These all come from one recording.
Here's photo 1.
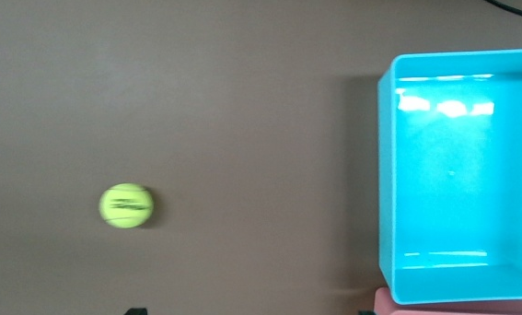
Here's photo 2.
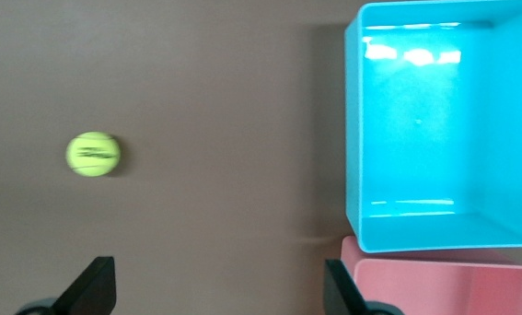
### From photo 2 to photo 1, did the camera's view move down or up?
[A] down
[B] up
[B]

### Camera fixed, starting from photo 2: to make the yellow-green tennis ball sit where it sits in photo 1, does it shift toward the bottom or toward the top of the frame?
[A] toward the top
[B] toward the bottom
[B]

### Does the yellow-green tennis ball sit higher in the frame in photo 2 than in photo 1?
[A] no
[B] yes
[B]

